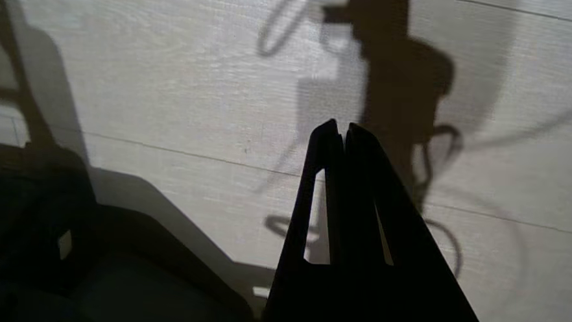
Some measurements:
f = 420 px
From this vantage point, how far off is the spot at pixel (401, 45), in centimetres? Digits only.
34.3

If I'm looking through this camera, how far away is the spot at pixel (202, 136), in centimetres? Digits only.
42.8

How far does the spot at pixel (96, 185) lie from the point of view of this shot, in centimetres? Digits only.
49.2

